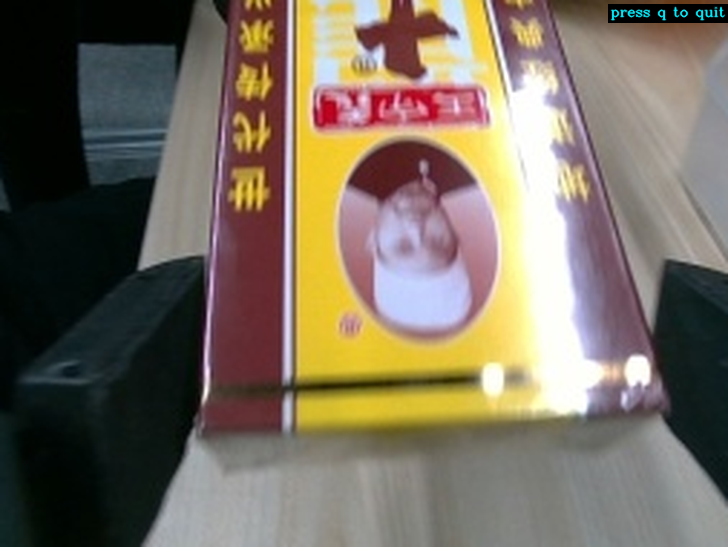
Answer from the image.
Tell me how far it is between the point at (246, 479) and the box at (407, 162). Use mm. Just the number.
132

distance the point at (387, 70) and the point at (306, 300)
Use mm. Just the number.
38

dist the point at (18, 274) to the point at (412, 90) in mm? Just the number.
275

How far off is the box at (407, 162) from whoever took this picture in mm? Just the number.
87

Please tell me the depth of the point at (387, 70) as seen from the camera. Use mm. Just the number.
95

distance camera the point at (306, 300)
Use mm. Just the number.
87

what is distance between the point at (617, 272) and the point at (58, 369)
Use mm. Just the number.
72

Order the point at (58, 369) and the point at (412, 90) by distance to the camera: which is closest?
point at (58, 369)

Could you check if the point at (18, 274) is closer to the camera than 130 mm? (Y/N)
N

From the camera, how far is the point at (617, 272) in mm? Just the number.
88

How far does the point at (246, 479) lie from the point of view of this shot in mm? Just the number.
187

